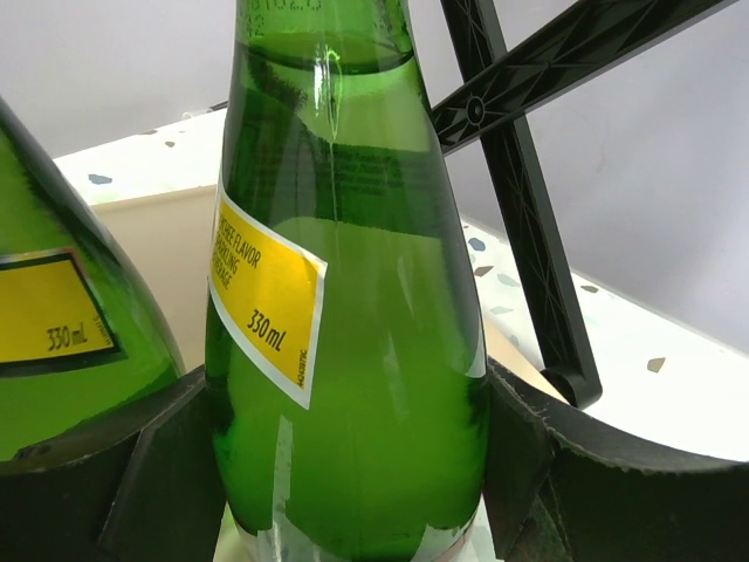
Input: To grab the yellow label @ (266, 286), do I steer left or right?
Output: left
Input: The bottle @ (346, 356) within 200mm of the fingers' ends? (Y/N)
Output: Y
